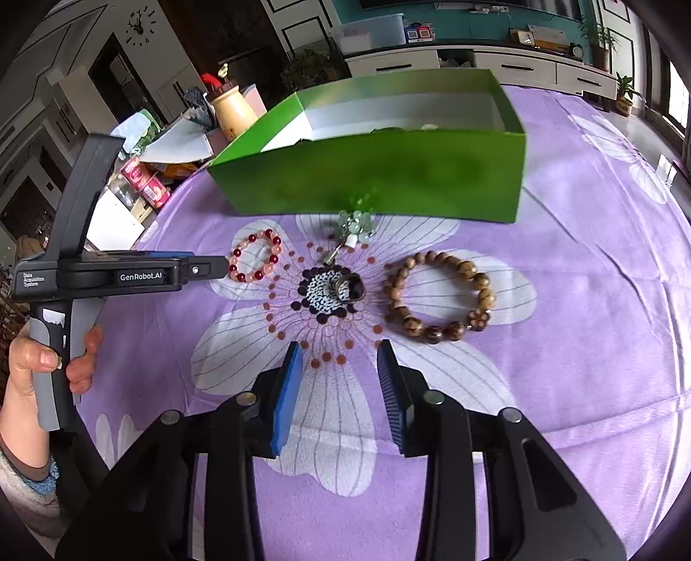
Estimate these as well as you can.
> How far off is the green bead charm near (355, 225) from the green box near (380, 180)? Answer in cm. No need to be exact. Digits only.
4
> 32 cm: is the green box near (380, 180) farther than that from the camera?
no
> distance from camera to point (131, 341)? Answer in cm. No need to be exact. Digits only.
23
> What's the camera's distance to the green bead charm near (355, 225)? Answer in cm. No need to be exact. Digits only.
19
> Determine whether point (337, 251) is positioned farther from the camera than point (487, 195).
yes
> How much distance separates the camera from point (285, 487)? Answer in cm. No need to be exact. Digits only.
11
